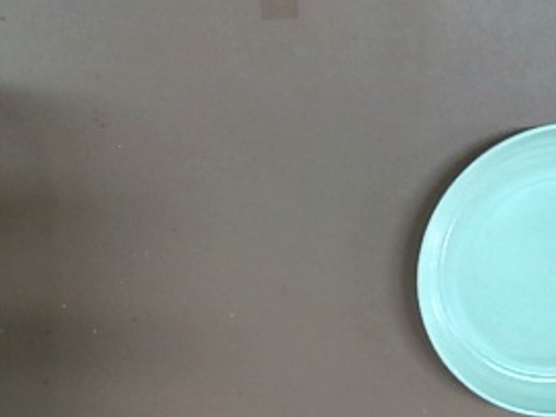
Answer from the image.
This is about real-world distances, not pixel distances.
Q: distance between pixel (166, 88) and pixel (182, 371)? Answer in a sentence. Pixel (166, 88) and pixel (182, 371) sit about 193 millimetres from each other.
In this picture, how far from the camera is pixel (166, 88)? Answer in a sentence. The range from the camera to pixel (166, 88) is 521 millimetres.
Distance of pixel (393, 215) from camera < 330 millimetres? (yes/no) No.
How far is pixel (182, 371) from where the picture was taken? Answer in a sentence. Looking through the camera, pixel (182, 371) is about 549 millimetres away.
the depth at pixel (189, 321)? Answer in a sentence. The z-distance from the camera to pixel (189, 321) is 543 millimetres.
Depth to pixel (297, 48), please. Answer in a sentence. The scene depth at pixel (297, 48) is 517 millimetres.
So how far away from us is pixel (321, 227) in this picture? Answer in a sentence. From the viewpoint of this photo, pixel (321, 227) is 534 millimetres away.
So is pixel (389, 415) further from the camera than 1000 millimetres, would you say? (yes/no) No.
